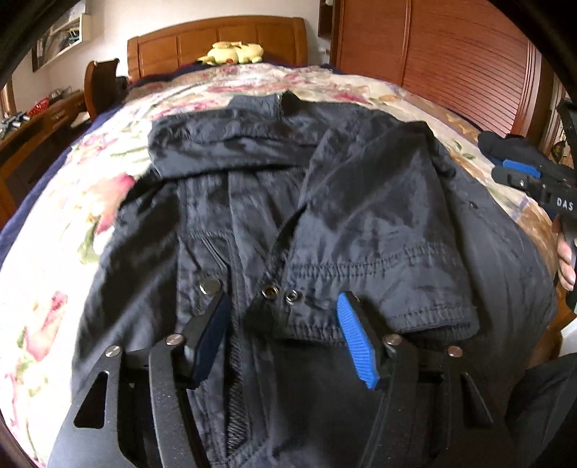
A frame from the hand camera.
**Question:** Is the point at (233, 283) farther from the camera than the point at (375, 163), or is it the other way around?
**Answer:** The point at (375, 163)

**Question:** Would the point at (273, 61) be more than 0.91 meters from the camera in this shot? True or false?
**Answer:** True

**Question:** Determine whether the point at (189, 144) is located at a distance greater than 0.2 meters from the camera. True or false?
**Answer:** True

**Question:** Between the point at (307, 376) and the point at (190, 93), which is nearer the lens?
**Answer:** The point at (307, 376)

